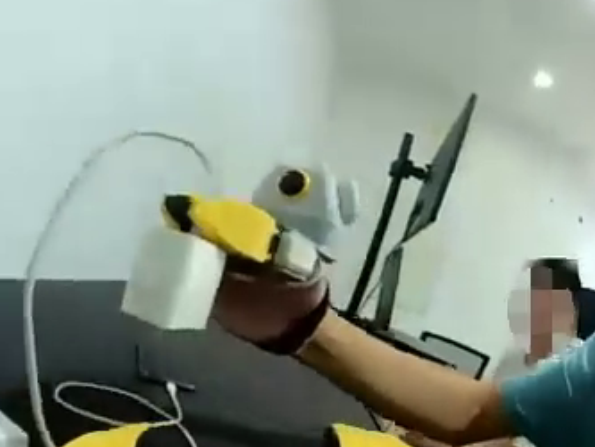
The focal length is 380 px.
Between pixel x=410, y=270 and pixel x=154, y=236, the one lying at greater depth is pixel x=410, y=270.
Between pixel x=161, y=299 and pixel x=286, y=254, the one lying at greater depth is pixel x=286, y=254.
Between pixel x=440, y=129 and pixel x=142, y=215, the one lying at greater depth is pixel x=440, y=129.
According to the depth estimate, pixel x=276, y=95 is 1543 mm from the camera.
